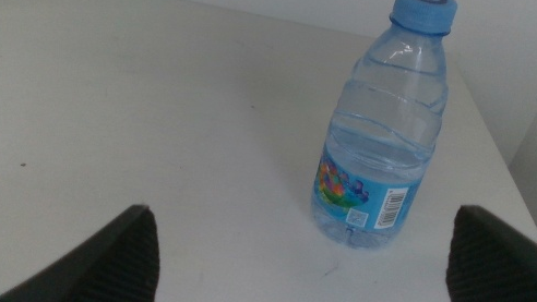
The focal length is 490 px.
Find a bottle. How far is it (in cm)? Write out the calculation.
Location: (384, 127)
Edge pixels: (339, 99), (436, 134)
Size in the image = √((436 - 339)² + (134 - 99)²) = 103 px
Real size ≈ 5.8 cm
Distance = focal length × real size / size in the image = 490 × 5.8 / 103 = 27.6 cm
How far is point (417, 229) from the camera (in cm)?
34.3
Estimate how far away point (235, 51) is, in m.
0.522
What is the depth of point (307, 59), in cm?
54.2
